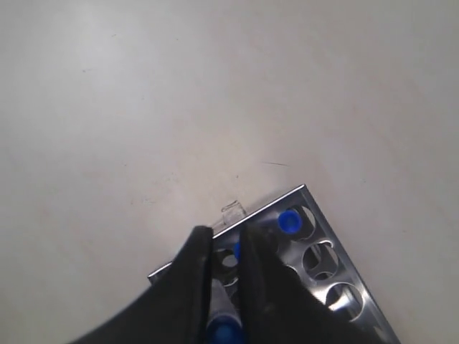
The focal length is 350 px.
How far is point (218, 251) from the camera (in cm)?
21.4
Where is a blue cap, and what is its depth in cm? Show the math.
Location: (289, 220)
Edge pixels: (281, 213), (298, 230)
Apparent size = √((298 − 281)² + (230 − 213)²) = 24 px
Physical size ≈ 1.2 cm
Depth = focal length × physical size ÷ apparent size = 350 × 1.2 ÷ 24 = 17.5 cm
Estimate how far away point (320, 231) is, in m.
0.215
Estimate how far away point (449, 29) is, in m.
0.336
